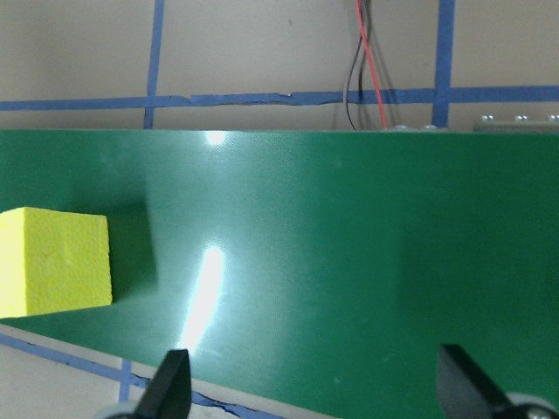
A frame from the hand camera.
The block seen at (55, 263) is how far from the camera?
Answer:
Around 236 mm
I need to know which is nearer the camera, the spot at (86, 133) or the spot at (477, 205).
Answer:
The spot at (477, 205)
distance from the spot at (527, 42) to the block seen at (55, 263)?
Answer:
Around 313 mm
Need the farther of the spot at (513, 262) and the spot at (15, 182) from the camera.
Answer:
The spot at (15, 182)
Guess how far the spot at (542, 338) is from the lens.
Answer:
Around 181 mm
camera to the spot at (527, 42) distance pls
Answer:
Around 246 mm
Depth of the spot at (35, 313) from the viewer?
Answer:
Around 222 mm
